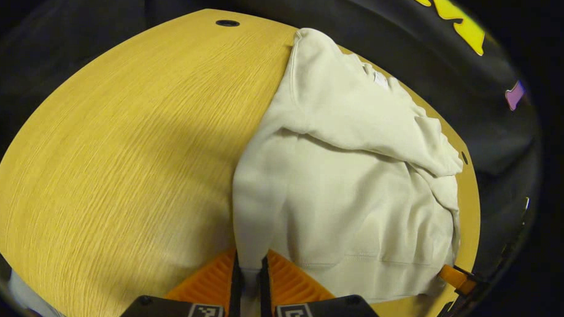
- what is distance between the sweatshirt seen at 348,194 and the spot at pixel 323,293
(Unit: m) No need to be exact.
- 0.11 meters
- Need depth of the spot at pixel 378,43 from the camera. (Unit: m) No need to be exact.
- 0.40 meters
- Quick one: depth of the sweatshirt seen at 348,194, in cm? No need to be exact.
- 18 centimeters
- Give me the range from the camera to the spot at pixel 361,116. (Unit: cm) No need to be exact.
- 22 centimeters
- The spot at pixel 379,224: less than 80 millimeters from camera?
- no
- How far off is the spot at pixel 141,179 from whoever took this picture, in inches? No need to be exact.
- 5 inches
